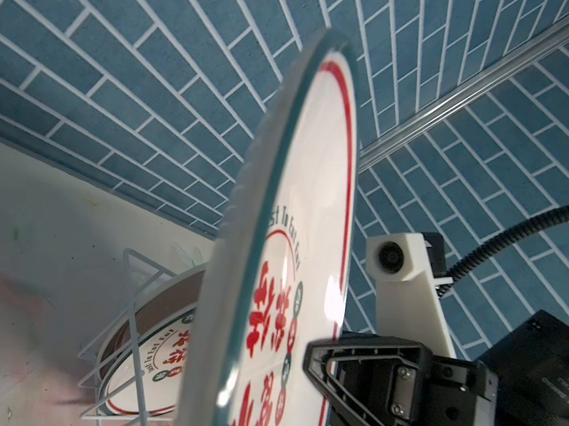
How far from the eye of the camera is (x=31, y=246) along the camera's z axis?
0.298m

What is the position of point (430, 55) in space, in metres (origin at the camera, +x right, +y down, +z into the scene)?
(0.233, -0.251, 0.708)

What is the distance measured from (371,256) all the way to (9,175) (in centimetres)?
37.0

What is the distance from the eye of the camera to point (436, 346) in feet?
0.812

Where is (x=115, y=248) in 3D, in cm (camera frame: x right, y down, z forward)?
(-23.4, 4.6, 42.8)

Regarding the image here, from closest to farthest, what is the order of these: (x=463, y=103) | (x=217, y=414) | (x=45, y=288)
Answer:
(x=217, y=414) < (x=45, y=288) < (x=463, y=103)

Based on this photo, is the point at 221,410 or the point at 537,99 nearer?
the point at 221,410

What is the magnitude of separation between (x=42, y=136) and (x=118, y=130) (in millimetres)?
101

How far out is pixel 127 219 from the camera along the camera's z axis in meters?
0.495

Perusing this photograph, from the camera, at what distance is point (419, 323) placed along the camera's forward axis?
25.1 cm

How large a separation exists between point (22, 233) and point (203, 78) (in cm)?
29.7

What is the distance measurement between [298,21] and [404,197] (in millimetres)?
489

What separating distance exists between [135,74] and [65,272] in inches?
9.48

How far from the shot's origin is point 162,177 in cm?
58.2

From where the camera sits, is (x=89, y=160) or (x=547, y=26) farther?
(x=547, y=26)

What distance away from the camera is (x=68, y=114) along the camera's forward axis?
15.29 inches

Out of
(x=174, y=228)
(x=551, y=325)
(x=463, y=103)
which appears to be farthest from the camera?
(x=463, y=103)

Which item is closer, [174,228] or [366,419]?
[366,419]

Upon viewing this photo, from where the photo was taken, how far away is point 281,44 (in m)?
0.495

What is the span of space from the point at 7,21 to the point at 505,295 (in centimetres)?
87.0

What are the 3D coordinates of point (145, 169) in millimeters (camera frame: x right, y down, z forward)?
(-236, -70, 539)

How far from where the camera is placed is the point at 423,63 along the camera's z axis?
71.6cm

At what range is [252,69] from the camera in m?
0.503
